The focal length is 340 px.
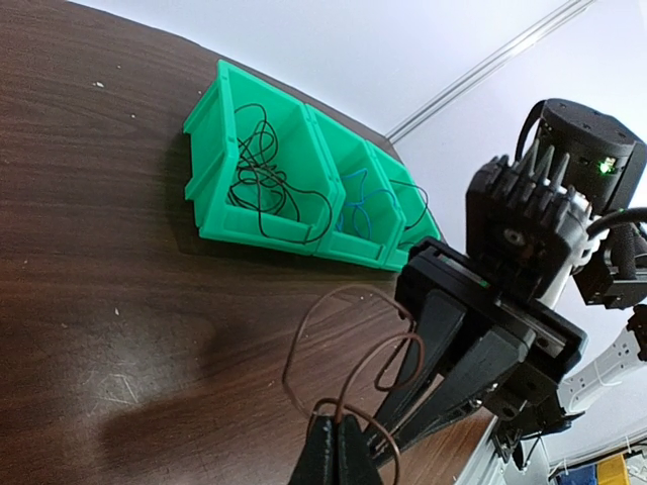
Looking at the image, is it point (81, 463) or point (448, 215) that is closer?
point (81, 463)

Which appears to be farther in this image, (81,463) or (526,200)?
(81,463)

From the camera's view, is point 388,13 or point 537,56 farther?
point 537,56

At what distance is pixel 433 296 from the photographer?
147 millimetres

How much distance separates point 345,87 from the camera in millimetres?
700

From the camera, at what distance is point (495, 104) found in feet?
2.513

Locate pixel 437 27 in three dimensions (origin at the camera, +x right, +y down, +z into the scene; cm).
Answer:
(22.9, -49.1, 60.9)

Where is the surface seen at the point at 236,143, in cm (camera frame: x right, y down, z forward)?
(-7.4, -8.3, 24.5)

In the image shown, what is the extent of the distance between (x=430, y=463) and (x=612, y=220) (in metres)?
0.361

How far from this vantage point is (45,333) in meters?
0.148

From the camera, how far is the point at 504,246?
0.336 feet

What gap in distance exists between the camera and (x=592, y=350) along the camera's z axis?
23.73 inches

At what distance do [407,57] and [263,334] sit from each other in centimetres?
68.6

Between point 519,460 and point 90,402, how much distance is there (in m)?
0.685

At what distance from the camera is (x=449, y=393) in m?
0.123

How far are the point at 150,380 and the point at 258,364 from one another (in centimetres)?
9.1

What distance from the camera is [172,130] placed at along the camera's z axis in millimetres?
311

